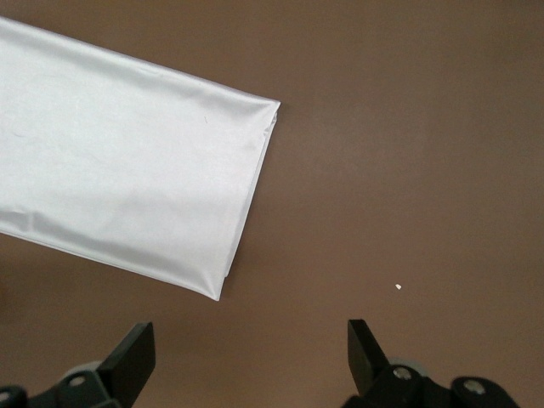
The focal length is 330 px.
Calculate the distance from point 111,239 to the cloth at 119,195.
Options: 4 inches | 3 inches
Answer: 3 inches
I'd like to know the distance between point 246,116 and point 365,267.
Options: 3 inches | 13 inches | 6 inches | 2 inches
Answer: 13 inches
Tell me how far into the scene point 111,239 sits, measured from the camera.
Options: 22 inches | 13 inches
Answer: 22 inches
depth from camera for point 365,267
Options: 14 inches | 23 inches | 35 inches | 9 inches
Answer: 23 inches
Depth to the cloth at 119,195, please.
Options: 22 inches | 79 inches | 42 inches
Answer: 22 inches
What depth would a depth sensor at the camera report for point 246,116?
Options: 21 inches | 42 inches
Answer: 21 inches
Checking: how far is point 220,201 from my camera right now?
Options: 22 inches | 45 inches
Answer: 22 inches
